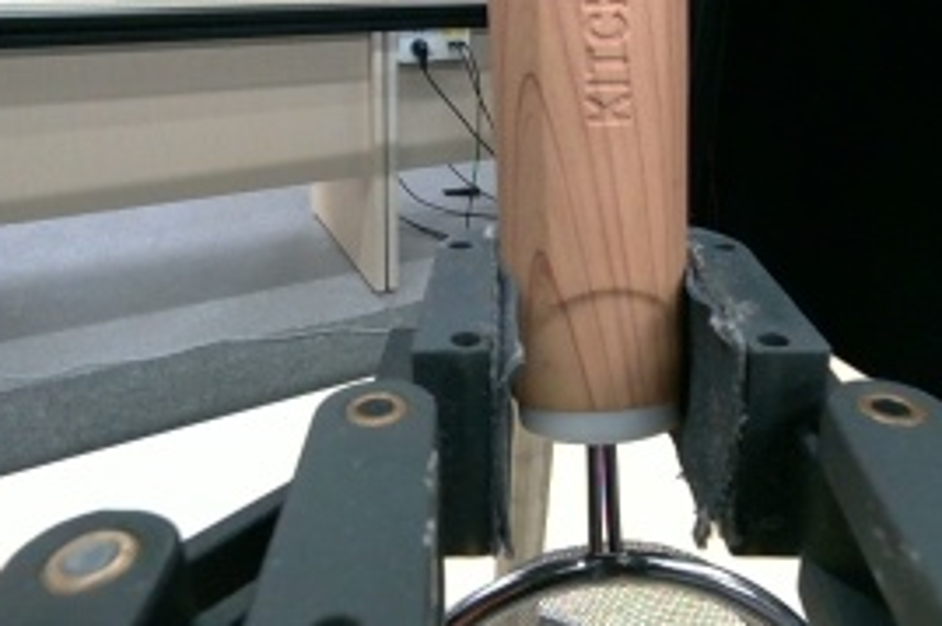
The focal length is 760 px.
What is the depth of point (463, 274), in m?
0.101
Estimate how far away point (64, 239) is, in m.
2.081
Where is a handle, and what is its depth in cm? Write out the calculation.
Location: (593, 110)
Edges: (495, 129), (688, 129)
Span in the image = 688 - 495 = 193 px
True span ≈ 2.6 cm
Distance = focal length × true span / span in the image = 760 × 2.6 / 193 = 10.2 cm
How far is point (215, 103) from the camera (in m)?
1.545
